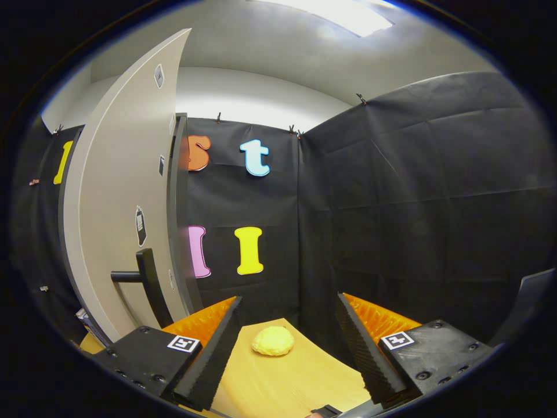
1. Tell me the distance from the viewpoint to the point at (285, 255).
About 1.201 m.
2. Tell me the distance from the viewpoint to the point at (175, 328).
About 0.076 m.
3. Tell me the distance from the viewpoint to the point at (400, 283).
About 0.587 m.
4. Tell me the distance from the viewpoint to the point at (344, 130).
About 0.890 m.
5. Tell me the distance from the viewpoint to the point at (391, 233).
About 0.657 m.
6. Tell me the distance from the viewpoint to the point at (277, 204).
About 1.221 m.
